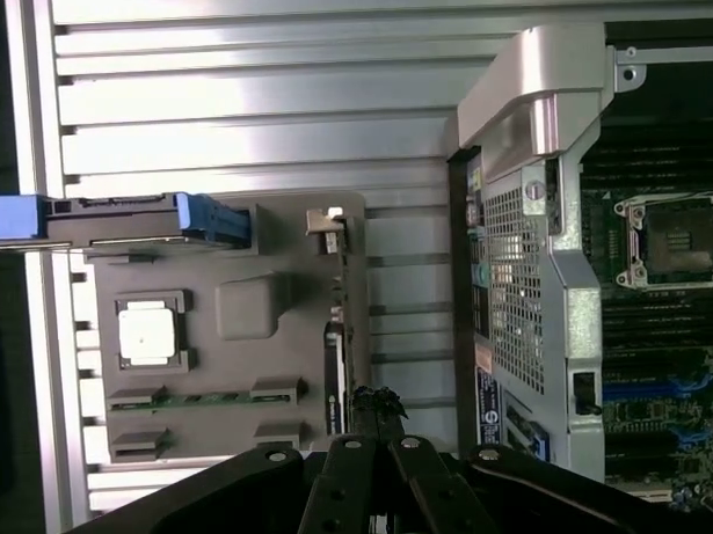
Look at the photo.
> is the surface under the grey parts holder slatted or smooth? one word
slatted
> which of the tray at pixel (279, 238) and point (554, 60) does the camera see from farther away
The tray at pixel (279, 238)
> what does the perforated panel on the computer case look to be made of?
silver metal
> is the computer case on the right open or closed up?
open, board exposed
